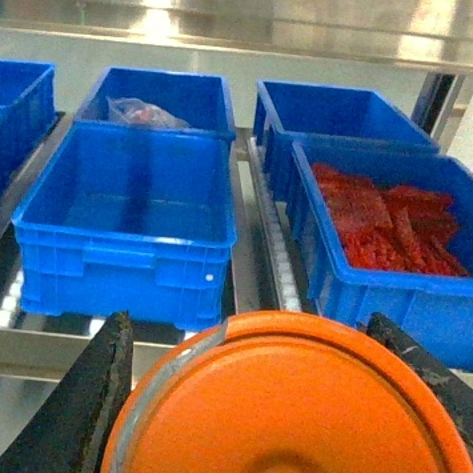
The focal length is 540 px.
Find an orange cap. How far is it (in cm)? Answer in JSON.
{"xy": [289, 433], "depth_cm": 6.5}
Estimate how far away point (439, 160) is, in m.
1.10
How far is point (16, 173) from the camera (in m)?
1.27
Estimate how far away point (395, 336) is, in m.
0.08
